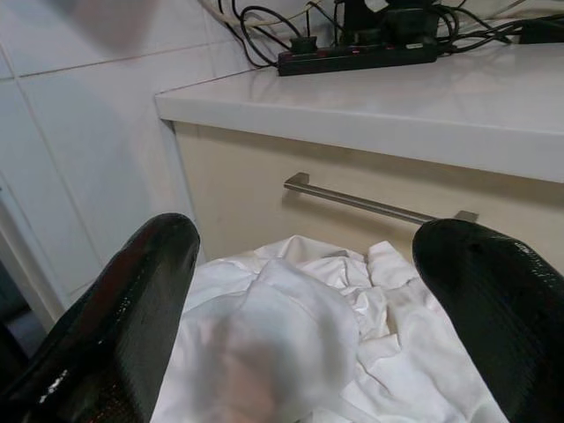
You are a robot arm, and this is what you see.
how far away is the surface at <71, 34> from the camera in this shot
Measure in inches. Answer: 16
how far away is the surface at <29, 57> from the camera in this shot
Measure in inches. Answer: 15
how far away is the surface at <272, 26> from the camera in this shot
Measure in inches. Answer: 24
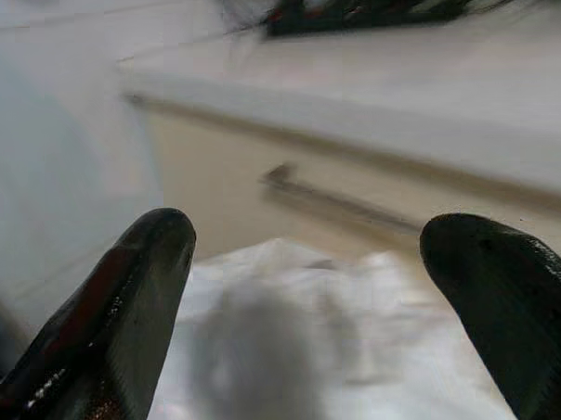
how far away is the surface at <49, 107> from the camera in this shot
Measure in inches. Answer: 16
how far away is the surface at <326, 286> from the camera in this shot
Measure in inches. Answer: 12
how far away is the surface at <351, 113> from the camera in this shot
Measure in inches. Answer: 10
